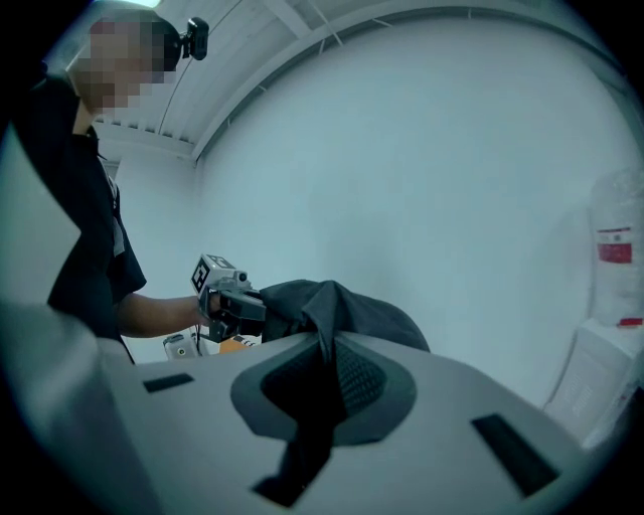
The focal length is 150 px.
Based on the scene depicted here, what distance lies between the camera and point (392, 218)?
1.651 ft

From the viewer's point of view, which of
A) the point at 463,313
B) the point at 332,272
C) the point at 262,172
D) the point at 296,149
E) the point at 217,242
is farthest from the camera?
the point at 217,242

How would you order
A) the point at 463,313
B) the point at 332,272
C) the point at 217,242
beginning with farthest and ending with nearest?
the point at 217,242 > the point at 332,272 > the point at 463,313

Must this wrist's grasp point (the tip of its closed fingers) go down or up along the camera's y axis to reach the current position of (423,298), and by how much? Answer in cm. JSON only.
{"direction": "down", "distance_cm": 8.9}

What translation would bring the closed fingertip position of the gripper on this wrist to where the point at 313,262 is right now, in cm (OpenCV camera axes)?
(-4.9, -2.7, 56.5)

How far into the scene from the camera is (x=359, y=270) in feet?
1.868

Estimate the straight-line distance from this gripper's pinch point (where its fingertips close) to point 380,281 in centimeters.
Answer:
47.0

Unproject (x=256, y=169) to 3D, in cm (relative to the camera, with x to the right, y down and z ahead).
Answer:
(-47.3, -58.6, 89.2)

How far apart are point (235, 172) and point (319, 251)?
1029 millimetres

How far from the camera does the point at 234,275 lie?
288 millimetres

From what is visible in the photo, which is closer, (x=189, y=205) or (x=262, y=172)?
(x=262, y=172)

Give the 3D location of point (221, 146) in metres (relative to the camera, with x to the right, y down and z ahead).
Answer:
(-1.121, -1.183, 1.231)

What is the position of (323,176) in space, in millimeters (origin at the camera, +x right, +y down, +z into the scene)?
(-12, -361, 641)

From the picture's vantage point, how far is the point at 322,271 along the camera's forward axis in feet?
2.132

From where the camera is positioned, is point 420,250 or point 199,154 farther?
point 199,154

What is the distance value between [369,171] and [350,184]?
3.61 inches

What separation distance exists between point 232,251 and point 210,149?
1550mm

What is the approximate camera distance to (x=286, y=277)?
0.753m

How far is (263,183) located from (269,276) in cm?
56.6

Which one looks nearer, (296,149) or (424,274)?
(424,274)

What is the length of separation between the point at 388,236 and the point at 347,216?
0.180 metres

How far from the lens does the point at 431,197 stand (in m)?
0.434

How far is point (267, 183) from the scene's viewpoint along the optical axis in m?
0.829

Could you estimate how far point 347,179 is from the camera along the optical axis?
0.585 meters

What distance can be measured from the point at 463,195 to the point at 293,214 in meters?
0.705

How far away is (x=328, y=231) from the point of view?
63.4 centimetres

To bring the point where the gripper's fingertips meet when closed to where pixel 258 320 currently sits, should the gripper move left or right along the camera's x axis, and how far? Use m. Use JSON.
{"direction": "left", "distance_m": 0.102}
